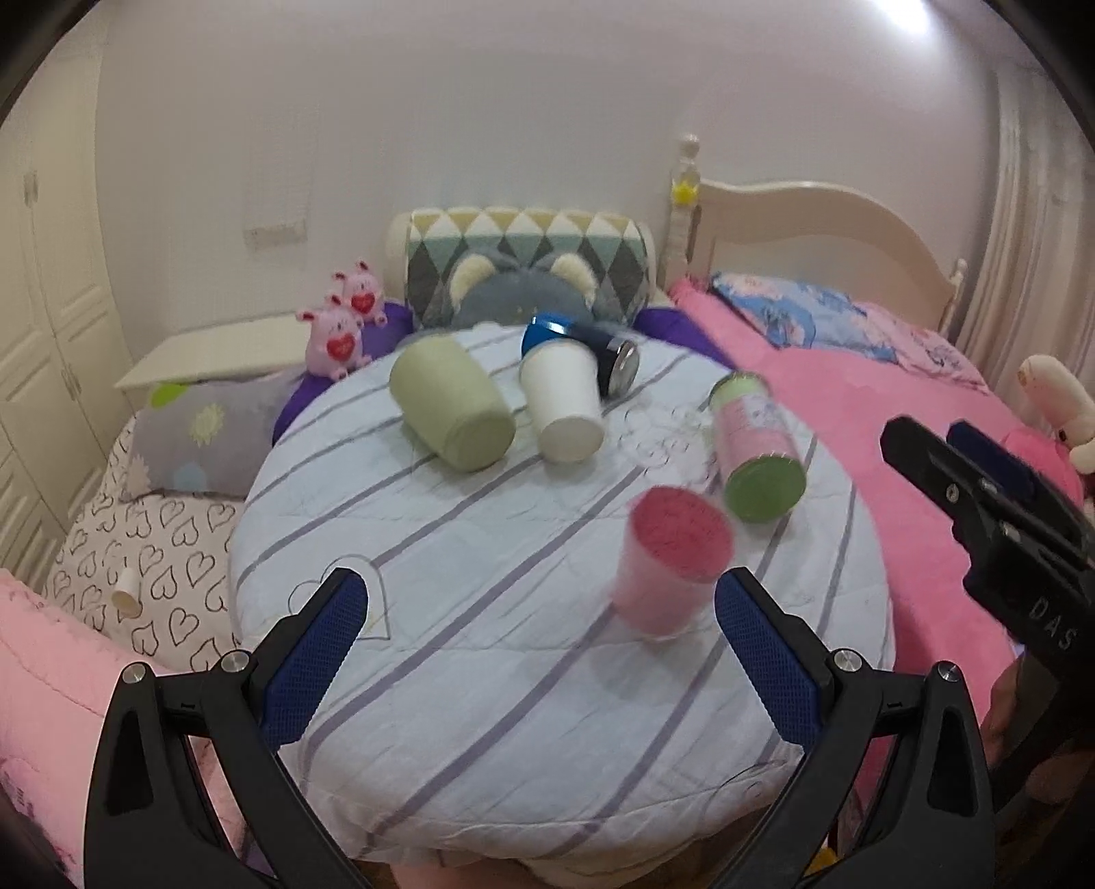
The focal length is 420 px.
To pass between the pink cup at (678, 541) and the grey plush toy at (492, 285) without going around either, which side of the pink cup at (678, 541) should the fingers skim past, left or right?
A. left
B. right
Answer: A
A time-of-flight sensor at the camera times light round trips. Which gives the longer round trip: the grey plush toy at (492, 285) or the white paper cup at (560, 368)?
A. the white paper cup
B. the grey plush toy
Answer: B
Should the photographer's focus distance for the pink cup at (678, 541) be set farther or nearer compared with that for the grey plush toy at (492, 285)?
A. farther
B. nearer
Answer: B
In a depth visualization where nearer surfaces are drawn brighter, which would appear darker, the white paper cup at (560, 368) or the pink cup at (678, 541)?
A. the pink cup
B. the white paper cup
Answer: B
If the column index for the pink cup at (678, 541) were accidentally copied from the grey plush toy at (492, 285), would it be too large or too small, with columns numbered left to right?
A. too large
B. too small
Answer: B
